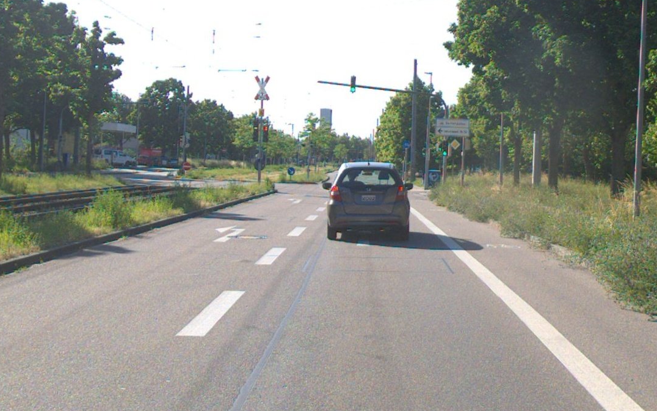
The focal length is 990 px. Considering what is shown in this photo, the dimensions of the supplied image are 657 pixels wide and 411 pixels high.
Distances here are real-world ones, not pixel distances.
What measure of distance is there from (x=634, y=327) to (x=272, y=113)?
43.5 metres

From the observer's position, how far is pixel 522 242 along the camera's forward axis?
63.9 ft

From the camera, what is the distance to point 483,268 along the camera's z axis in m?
14.3

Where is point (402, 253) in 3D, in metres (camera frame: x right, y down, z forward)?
(1.26, 0.78, 16.83)

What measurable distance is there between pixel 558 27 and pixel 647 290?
74.2 ft

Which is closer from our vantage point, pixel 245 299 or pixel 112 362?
pixel 112 362

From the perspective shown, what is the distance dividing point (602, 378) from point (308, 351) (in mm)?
2364

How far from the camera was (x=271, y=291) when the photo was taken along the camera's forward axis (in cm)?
1175

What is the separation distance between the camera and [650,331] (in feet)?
29.7

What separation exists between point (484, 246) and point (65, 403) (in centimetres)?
1321

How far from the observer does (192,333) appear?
892cm

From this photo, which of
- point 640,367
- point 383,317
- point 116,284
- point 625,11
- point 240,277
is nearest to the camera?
point 640,367

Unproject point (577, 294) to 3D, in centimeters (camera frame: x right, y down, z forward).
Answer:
(297, 101, 1166)

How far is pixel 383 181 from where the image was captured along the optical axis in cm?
1897

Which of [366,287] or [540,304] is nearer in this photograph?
[540,304]

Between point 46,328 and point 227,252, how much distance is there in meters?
7.62

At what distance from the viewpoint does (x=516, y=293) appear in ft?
38.4

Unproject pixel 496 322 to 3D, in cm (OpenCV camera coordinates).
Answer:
(163, 109, 957)

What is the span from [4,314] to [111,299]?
124 cm

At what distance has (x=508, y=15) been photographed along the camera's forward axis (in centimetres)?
3495

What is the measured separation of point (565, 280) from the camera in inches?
512

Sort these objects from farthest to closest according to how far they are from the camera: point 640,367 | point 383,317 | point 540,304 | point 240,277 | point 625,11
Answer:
point 625,11, point 240,277, point 540,304, point 383,317, point 640,367

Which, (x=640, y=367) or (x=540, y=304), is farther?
(x=540, y=304)
